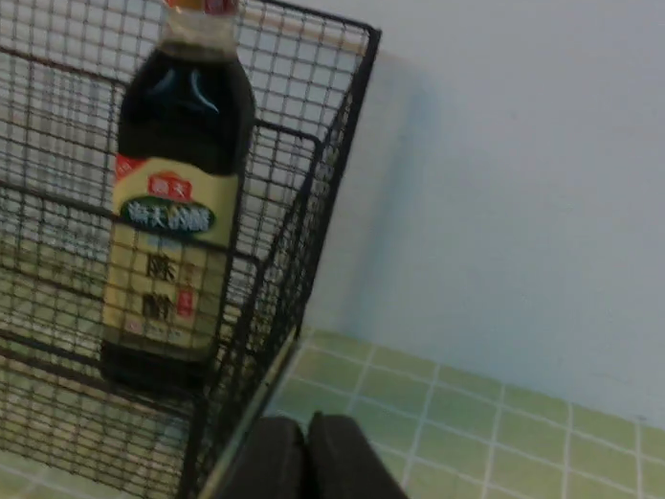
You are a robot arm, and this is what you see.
| the point at x=97, y=263 z distance from camera | 69.0 cm |
| the point at x=234, y=206 z distance from camera | 44.0 cm |
| the point at x=178, y=148 z distance from camera | 41.2 cm |
| the point at x=492, y=189 z distance from camera | 58.7 cm |
| the point at x=564, y=6 z distance from camera | 52.3 cm |
| the point at x=507, y=132 z distance from camera | 56.7 cm |
| true distance the point at x=507, y=132 to the point at x=178, y=148 | 24.3 cm |
